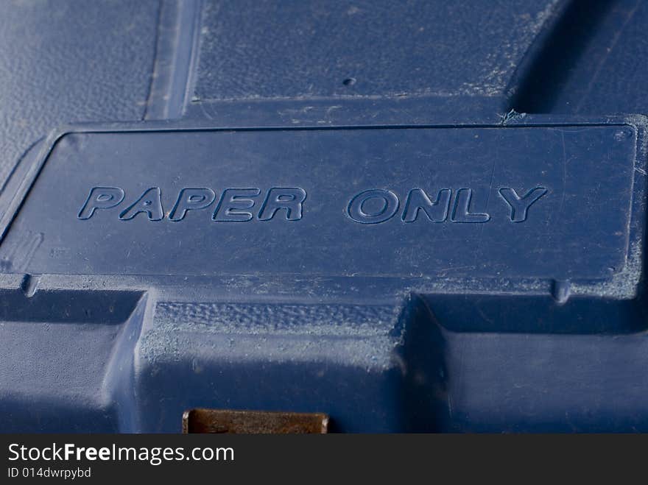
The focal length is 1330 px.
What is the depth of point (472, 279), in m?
0.64
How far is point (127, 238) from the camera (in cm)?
68.4
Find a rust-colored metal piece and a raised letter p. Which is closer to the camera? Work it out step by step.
Rust-colored metal piece: pixel (253, 422), depth ≈ 62.6 cm
Raised letter p: pixel (101, 200), depth ≈ 70.6 cm
Compare the depths: 62.6 < 70.6
Closer: rust-colored metal piece
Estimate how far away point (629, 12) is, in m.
0.78
